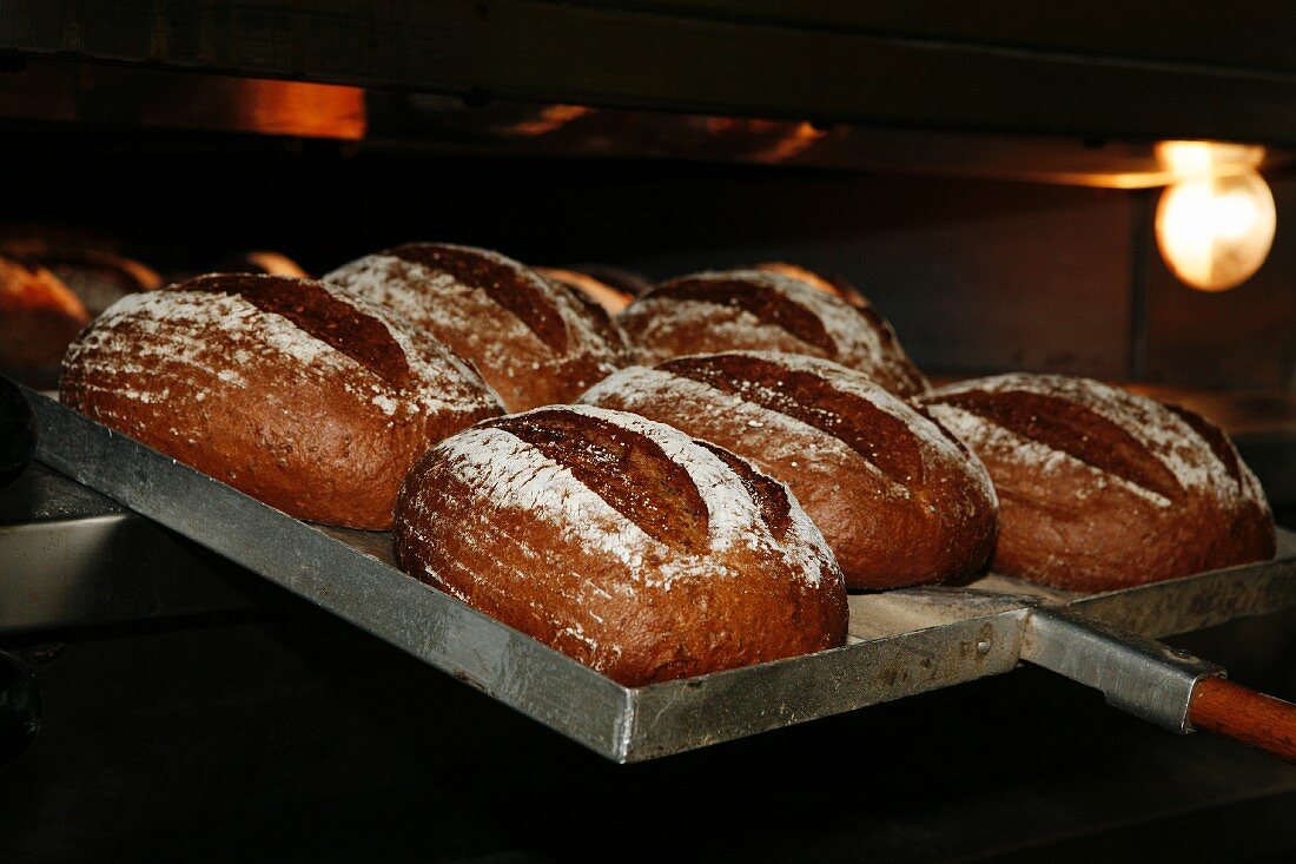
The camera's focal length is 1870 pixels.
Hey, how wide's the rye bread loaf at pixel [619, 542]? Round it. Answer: 12 centimeters
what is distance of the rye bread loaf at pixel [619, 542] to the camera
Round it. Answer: 88 centimeters
